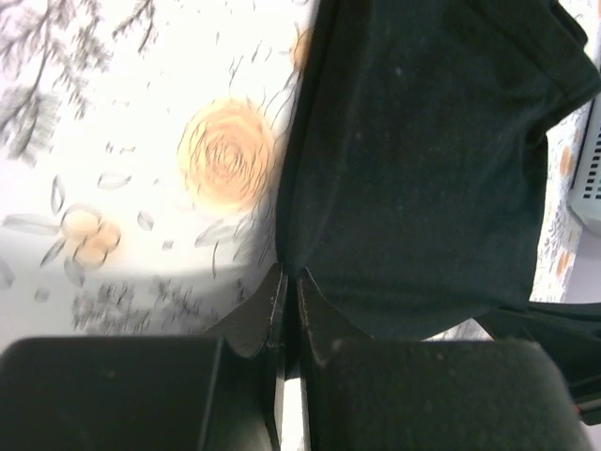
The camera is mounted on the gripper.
Along the viewing direction, how far away is the surface at (385,82)? Reply in plain English.
It's roughly 17 centimetres from the lens.
the surface at (254,116) further from lens than the surface at (438,58)
Yes or no?
no
Estimate how far from the lens the surface at (397,259) is. Reply in plain English.
Close to 20 centimetres.
